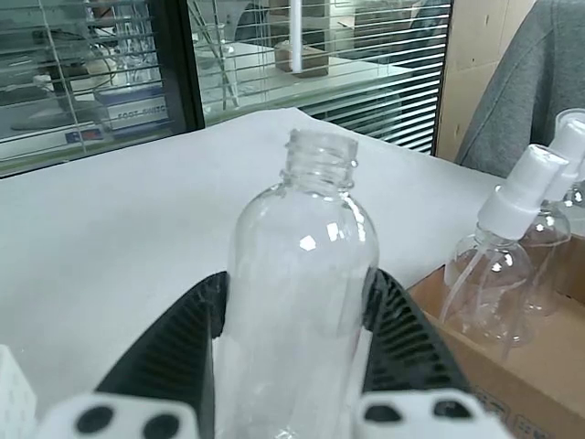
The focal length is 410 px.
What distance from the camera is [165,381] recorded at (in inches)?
3.39

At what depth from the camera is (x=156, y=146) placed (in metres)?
0.62

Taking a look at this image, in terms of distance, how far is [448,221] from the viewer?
42.4 centimetres

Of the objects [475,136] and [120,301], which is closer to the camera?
[120,301]

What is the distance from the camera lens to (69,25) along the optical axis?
64.8 cm

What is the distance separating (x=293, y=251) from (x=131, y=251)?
30.9 cm

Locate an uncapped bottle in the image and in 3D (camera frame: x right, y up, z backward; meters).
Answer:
[302,230], at (0.000, -0.003, -0.122)

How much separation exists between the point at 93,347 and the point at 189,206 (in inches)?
7.88

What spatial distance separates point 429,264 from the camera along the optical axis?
36.1 cm

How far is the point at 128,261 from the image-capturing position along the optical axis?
0.37m

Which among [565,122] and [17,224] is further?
[17,224]

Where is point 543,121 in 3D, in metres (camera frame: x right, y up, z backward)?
(0.317, 0.129, -0.541)

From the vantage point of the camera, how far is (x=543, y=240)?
0.26m

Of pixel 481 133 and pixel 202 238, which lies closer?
pixel 202 238

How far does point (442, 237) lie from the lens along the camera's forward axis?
398 millimetres

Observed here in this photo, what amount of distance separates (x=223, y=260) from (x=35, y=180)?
31.9cm

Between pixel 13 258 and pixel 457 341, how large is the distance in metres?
0.38

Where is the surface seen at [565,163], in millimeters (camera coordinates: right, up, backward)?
(127, 27, -198)
